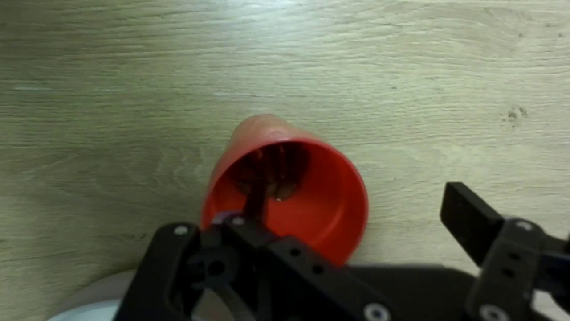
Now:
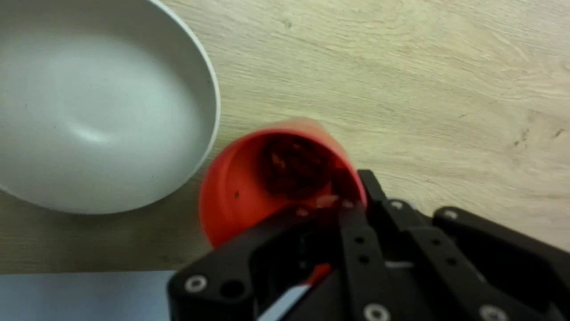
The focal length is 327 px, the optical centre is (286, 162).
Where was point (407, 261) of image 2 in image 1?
on the gripper
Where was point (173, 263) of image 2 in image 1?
out of view
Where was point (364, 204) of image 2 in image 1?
on the gripper
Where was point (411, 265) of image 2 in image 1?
on the gripper
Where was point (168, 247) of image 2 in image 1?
out of view
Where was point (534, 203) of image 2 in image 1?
out of view
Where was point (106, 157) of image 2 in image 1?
out of view
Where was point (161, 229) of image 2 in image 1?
out of view
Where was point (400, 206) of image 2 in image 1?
on the gripper
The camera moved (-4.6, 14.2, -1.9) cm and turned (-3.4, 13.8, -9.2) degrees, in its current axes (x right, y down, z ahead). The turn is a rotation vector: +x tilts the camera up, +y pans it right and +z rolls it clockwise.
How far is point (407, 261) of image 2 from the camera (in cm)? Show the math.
In image 1: it moves with the camera, so can't triangulate
Estimated depth ~ 10.3 cm
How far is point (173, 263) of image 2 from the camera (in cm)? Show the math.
In image 1: out of view, so can't triangulate
Estimated depth ~ 33.2 cm
